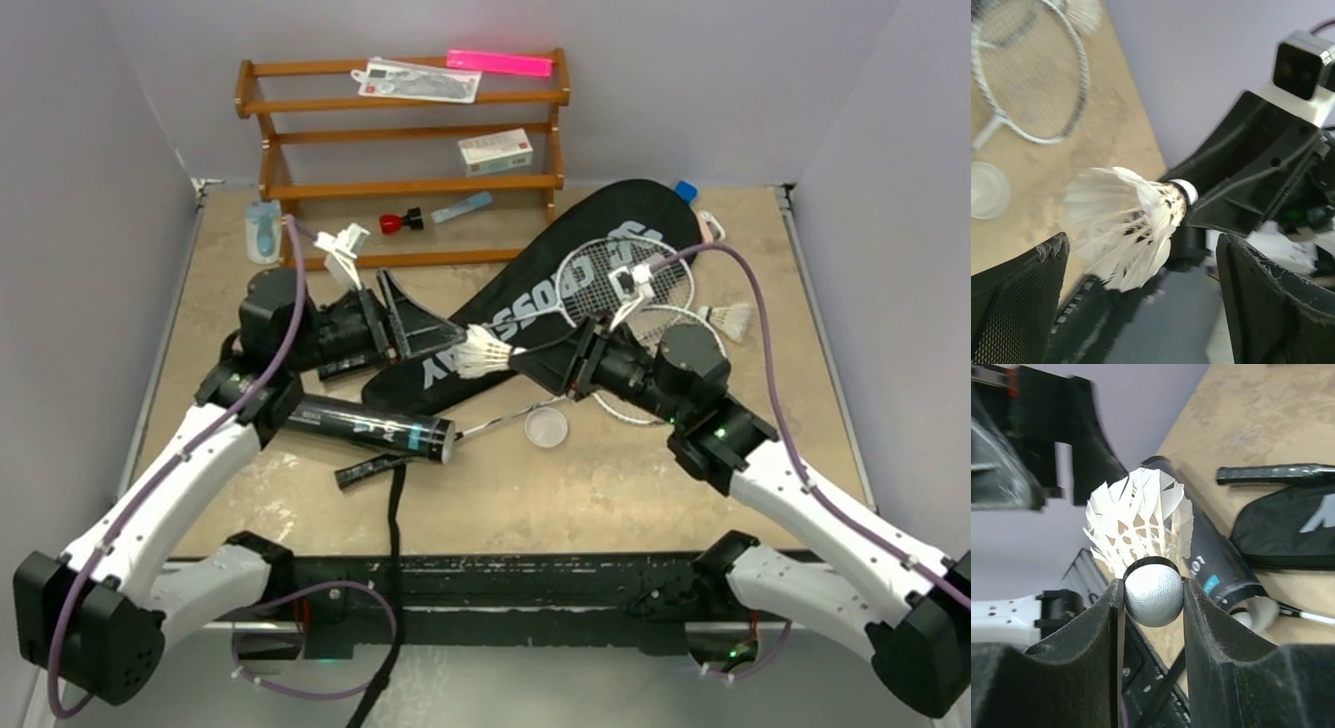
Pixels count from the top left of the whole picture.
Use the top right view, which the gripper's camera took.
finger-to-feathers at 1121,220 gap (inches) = 1.1
